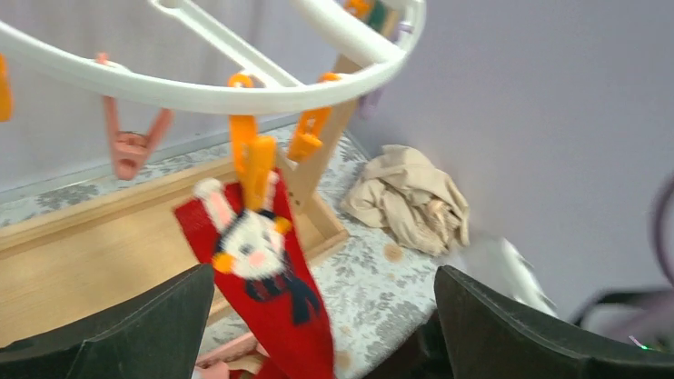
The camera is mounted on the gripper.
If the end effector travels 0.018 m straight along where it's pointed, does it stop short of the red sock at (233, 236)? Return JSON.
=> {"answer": true}
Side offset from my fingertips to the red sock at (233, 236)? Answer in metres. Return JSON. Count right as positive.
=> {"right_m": -0.048}
